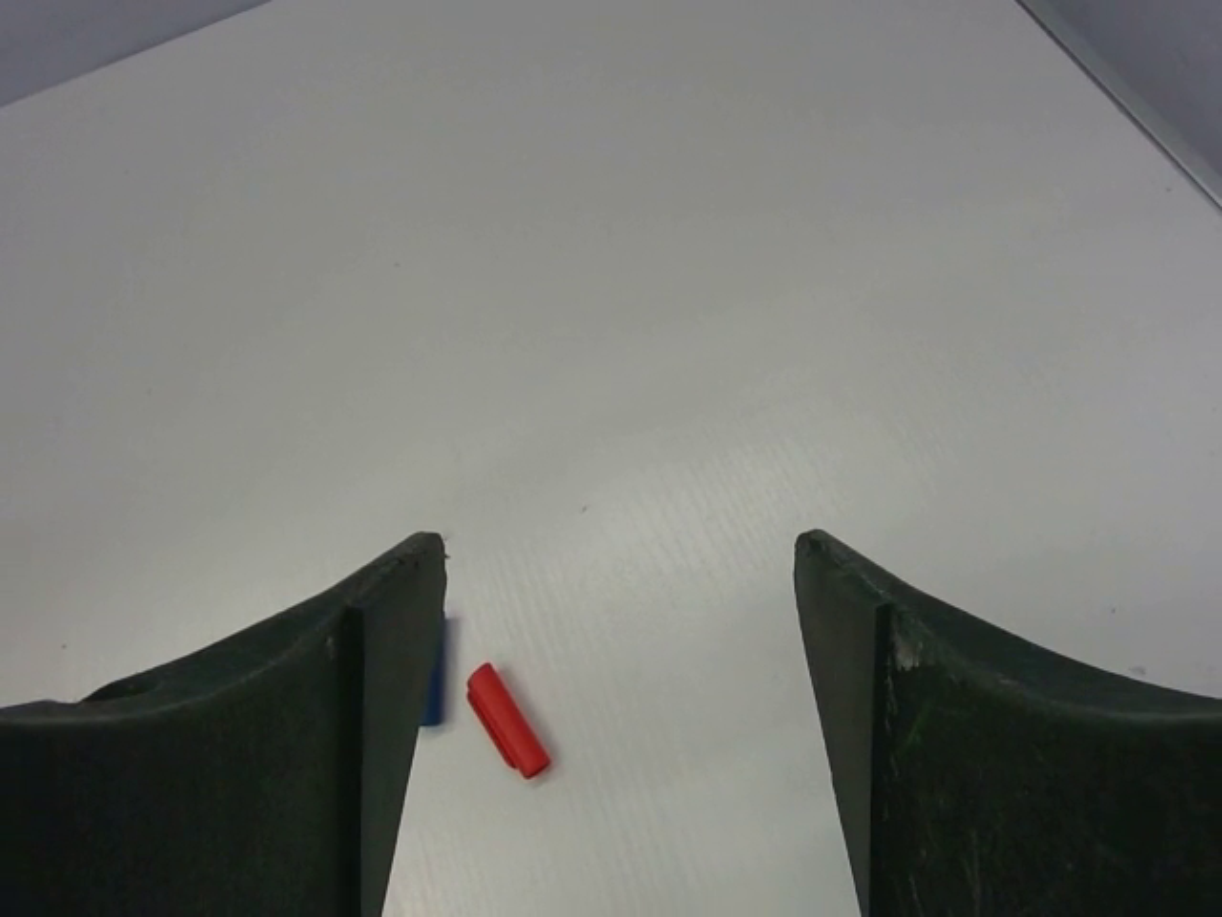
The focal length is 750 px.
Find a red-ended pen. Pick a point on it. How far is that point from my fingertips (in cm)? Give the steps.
Where the fingertips would meet: at (617, 548), depth ≈ 15.0 cm
Red-ended pen: at (489, 698), depth ≈ 26.6 cm
Forward = object depth − fingertip depth = 26.6 − 15.0 = 11.6 cm
Right of the fingertips ≈ -4.6 cm
Down from the fingertips ≈ 6.6 cm
Total distance = √(forward² + right² + down²) = √(11.6² + (-4.6)² + 6.6²) = 14.1 cm
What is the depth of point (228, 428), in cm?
34.1
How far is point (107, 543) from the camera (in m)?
0.326
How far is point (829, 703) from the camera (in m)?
0.126
